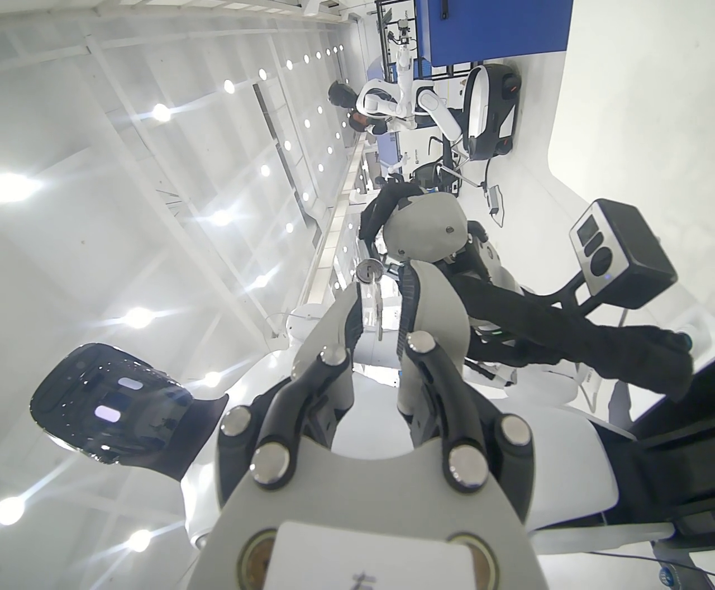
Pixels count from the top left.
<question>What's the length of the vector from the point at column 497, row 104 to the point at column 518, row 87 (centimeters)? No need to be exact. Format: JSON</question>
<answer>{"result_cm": 16}</answer>
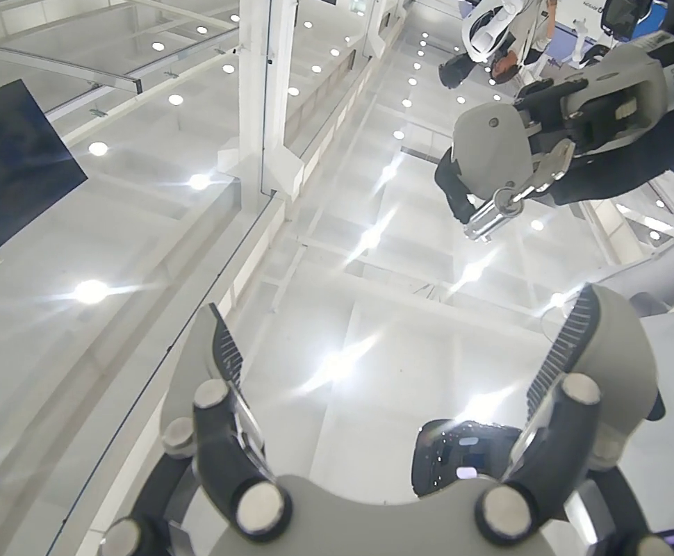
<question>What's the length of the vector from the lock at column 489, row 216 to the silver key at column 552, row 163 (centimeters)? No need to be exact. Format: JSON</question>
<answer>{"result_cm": 4}</answer>
